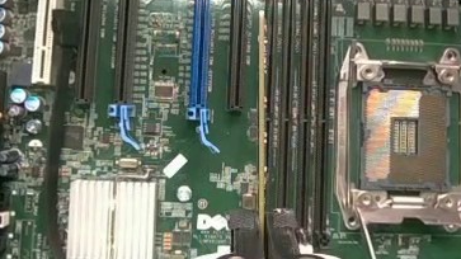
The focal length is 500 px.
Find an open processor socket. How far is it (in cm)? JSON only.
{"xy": [400, 136], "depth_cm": 27.9}
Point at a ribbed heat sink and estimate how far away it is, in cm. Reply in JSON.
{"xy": [112, 221], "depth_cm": 26.0}
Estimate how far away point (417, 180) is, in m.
0.276
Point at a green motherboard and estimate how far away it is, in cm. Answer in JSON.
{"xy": [164, 78], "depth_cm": 27.6}
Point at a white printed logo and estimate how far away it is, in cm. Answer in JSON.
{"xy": [210, 224], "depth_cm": 26.9}
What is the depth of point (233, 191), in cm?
27.2
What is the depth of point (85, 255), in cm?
25.6
